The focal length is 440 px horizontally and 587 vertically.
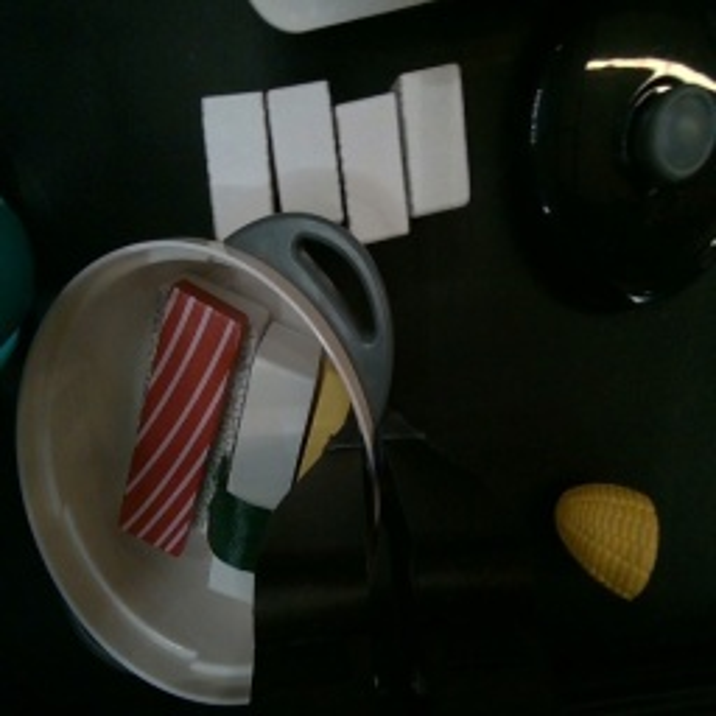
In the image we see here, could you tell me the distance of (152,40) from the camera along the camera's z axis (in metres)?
0.175

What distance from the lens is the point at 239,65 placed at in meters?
0.179

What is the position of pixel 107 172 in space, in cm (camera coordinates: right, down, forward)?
(-10.7, -6.0, 18.5)

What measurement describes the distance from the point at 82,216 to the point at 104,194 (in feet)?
0.041

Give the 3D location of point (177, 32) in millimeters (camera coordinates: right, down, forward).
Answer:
(-74, -100, 175)

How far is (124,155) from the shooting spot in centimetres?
18.4

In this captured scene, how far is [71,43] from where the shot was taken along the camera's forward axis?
174mm

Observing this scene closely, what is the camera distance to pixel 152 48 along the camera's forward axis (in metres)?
0.176

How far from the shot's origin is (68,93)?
17.8 cm

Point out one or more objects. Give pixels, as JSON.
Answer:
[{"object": "black lid", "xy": [630, 155]}, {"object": "pot", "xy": [113, 420]}, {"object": "corn cob", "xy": [616, 538]}, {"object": "stub handle", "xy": [331, 281]}]

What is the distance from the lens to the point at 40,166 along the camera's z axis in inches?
7.19

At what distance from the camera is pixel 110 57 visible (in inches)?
6.92
